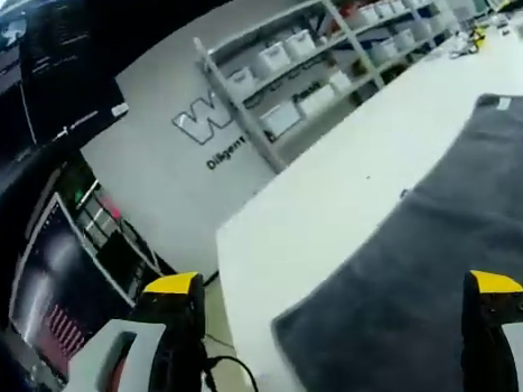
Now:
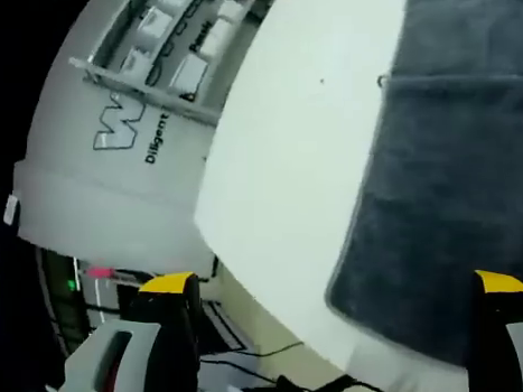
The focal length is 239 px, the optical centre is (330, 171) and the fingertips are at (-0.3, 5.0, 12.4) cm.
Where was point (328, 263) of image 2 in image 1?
[291, 300]
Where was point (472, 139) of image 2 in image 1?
[443, 255]
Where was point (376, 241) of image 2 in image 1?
[333, 301]
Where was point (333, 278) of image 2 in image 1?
[288, 312]
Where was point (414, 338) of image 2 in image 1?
[315, 385]
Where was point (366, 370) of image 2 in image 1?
out of view
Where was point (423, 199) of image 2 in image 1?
[382, 286]
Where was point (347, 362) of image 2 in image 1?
[257, 376]
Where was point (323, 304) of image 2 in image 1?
[269, 324]
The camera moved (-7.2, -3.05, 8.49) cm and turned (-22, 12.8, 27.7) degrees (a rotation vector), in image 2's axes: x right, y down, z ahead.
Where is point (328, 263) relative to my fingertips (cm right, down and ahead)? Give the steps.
Match in image 1: (291, 300)
Lens distortion: too large to triangulate
Depth by eye ≈ 33.7 cm
Right of the camera ≈ -0.2 cm
Down from the camera ≈ 13.7 cm
Offset = (right, down, depth) - fingertips = (-0.2, 13.7, 33.7) - (-0.3, 5.0, 12.4) = (0.1, 8.7, 21.3) cm
Between the fingers? no
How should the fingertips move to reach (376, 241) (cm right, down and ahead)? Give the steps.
Match in image 1: (333, 301)
Lens distortion: too large to triangulate
Depth by eye ≈ 29.5 cm
Right of the camera ≈ 6.0 cm
Down from the camera ≈ 9.0 cm
Offset = (right, down, depth) - fingertips = (6.0, 9.0, 29.5) - (-0.3, 5.0, 12.4) = (6.3, 4.0, 17.1) cm
Between the fingers? no
